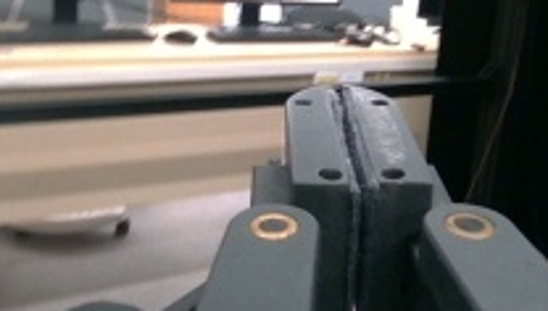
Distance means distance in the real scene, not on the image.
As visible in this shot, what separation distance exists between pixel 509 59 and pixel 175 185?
3.306 feet

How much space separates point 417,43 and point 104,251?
4.295ft

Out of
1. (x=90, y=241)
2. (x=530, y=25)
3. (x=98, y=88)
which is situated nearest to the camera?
(x=98, y=88)

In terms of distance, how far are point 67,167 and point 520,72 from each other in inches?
49.28

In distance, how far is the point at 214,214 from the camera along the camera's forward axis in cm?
232.3

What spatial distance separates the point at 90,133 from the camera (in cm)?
149.1

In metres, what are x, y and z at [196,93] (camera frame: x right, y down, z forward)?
(-0.171, -0.138, 1.252)

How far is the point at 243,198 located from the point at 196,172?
832 mm

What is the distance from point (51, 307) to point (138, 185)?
44.6 cm

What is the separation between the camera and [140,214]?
89.69 inches

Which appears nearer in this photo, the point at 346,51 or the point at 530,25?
the point at 530,25

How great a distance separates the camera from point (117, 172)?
1.56m

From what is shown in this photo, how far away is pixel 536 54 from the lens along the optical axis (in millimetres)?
1604

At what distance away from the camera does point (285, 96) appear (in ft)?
4.41

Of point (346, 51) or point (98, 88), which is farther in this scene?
point (346, 51)

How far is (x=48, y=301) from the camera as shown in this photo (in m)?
1.71

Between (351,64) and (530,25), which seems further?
(351,64)

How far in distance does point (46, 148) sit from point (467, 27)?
1179mm

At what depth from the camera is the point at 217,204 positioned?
7.913ft

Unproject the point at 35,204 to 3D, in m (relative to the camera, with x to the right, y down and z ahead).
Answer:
(-0.614, 0.123, 1.490)

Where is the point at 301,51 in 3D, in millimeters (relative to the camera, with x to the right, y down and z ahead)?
(85, -323, 1749)

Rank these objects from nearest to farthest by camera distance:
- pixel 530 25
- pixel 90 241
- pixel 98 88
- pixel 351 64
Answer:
pixel 98 88, pixel 530 25, pixel 351 64, pixel 90 241

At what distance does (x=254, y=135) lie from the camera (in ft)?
5.61
